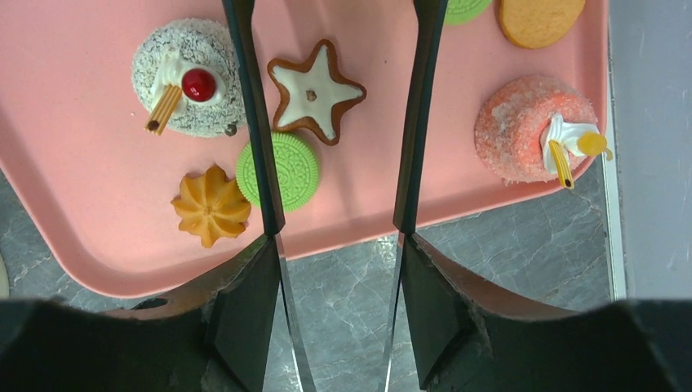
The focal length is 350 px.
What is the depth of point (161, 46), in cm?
14.6
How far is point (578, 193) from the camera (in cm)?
21.4
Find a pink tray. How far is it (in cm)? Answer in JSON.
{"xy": [82, 212], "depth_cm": 19.6}
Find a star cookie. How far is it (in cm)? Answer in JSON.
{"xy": [313, 89], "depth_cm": 17.2}
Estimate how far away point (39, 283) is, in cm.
21.2
